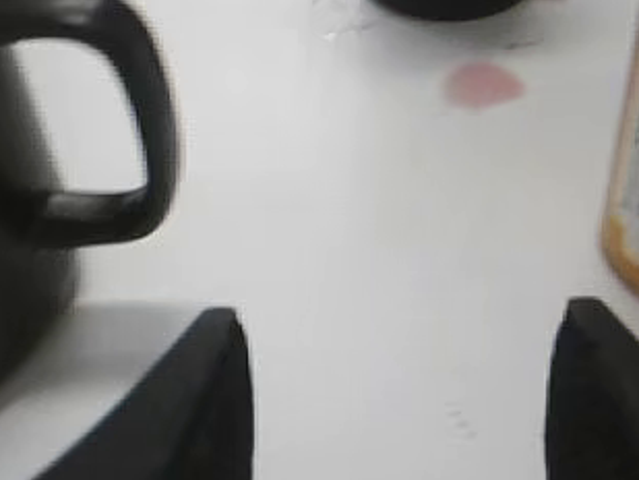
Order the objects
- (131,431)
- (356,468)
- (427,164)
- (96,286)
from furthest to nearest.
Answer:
(427,164) > (96,286) > (356,468) > (131,431)

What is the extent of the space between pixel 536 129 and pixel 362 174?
0.160 ft

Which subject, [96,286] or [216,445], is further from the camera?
[96,286]

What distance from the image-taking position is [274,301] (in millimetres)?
225

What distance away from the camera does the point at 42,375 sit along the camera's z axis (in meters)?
0.216

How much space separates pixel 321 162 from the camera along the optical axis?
0.850ft

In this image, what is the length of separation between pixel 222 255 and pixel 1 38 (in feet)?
0.261

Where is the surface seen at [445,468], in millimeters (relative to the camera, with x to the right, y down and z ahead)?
(24, 42, 190)

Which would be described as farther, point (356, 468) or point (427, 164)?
point (427, 164)

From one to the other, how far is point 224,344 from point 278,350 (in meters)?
0.107

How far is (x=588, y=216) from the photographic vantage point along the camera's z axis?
23.7 cm

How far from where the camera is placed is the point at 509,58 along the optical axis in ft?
0.943

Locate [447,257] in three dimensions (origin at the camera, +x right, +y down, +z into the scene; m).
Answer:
(0.029, 0.004, 0.231)

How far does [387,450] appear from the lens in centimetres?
19.5

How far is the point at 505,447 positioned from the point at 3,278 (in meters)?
0.100

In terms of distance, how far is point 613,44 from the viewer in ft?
0.949

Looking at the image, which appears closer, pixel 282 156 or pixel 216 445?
pixel 216 445

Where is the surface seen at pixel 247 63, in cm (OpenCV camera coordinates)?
(-2.1, -5.1, 29.4)

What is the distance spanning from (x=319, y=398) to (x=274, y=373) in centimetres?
1.2

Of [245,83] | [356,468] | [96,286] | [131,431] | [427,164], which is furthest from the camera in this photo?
[245,83]

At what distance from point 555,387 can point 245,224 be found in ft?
0.453

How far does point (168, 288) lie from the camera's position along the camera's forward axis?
231 mm

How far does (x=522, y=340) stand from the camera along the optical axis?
0.212 meters
